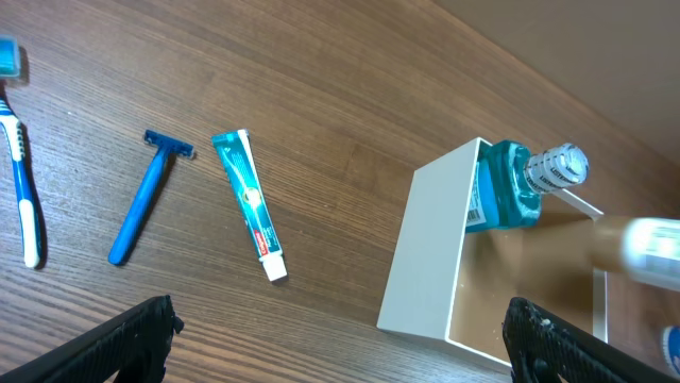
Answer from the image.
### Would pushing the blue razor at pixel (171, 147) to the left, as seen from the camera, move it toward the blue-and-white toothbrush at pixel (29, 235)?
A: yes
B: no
A

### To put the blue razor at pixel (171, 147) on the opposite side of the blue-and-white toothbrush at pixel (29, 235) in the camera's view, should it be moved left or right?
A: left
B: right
A

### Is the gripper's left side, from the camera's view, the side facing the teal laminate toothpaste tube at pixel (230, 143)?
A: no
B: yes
B

